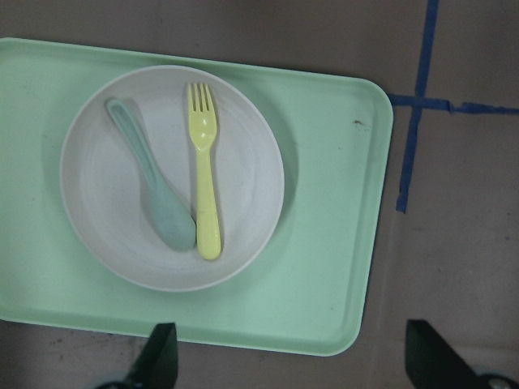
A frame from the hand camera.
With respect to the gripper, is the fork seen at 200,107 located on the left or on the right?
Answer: left
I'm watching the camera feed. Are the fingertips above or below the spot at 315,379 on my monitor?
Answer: above
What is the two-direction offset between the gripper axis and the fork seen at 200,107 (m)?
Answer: 0.068 to the left, 0.121 up
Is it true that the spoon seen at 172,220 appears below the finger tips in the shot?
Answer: no
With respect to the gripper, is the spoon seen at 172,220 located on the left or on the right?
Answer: left
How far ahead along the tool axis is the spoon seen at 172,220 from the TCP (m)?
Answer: 0.200
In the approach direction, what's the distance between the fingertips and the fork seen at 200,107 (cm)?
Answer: 19.4
